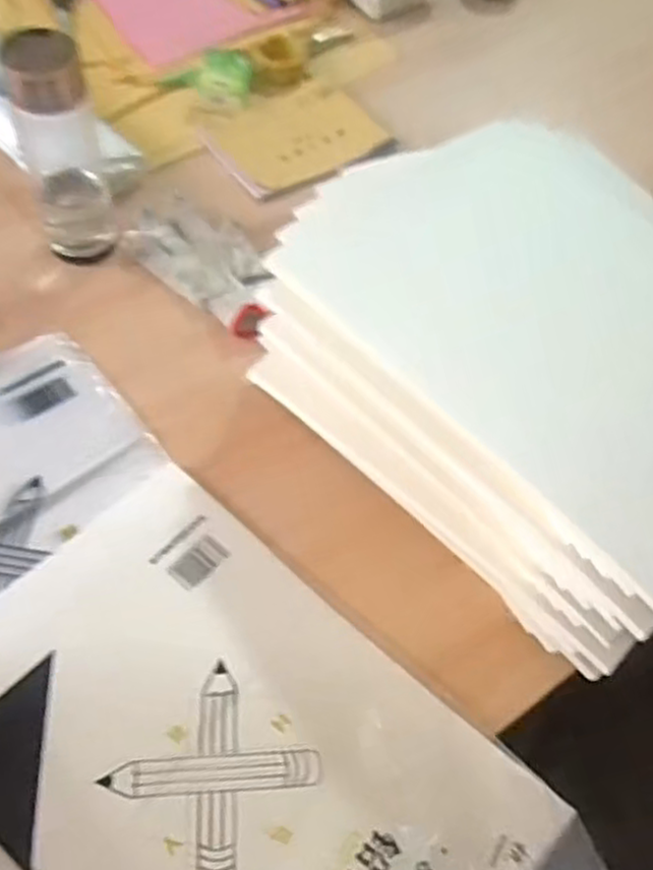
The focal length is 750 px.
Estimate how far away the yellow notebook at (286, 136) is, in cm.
84.8
